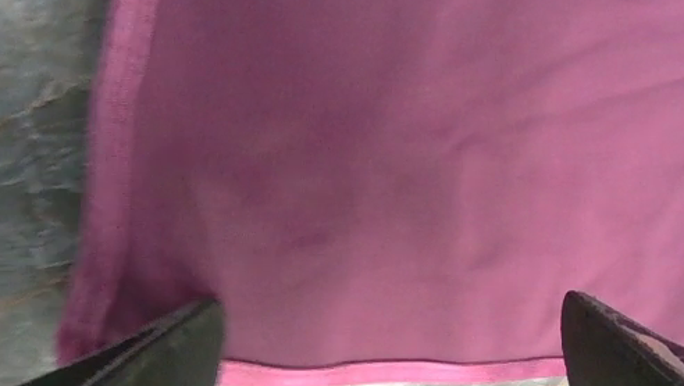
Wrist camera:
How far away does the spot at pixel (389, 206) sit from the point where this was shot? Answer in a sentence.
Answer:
The depth is 16.5 cm.
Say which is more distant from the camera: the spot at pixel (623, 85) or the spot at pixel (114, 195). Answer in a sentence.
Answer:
The spot at pixel (623, 85) is further away.
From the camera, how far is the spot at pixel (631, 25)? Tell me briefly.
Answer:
Approximately 17.7 cm.
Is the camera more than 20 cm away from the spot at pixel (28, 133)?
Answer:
no
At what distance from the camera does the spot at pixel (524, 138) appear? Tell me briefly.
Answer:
Close to 17.6 cm.
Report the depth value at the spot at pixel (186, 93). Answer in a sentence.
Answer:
Its depth is about 13.2 cm.
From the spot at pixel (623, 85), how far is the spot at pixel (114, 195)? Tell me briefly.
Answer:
Straight line: 15.1 cm.
